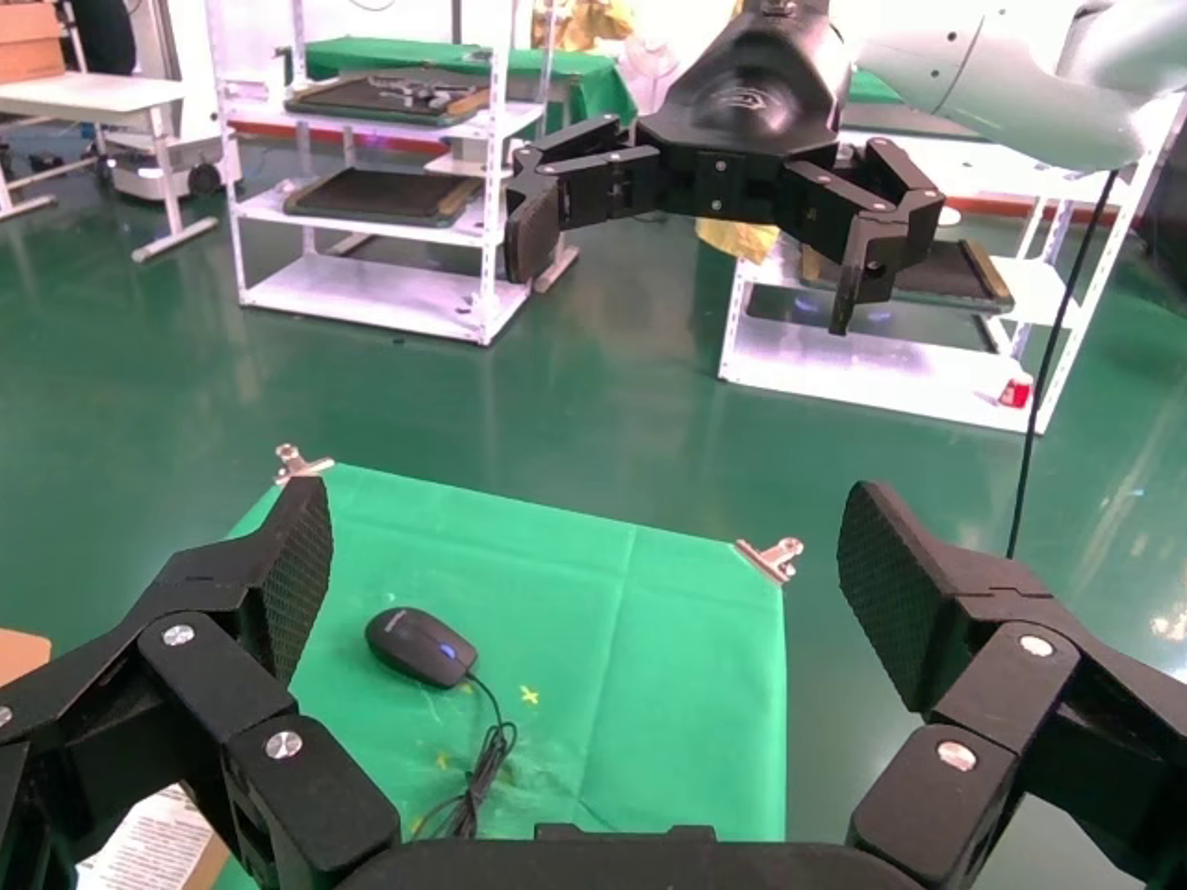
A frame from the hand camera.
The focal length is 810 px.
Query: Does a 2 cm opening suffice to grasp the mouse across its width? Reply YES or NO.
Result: NO
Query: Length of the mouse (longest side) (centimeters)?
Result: 9.5 cm
